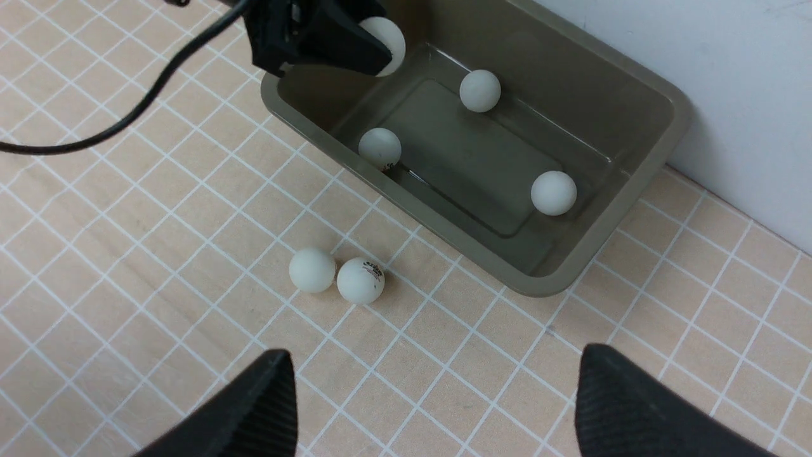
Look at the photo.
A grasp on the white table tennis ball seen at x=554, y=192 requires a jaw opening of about 0.040 m.
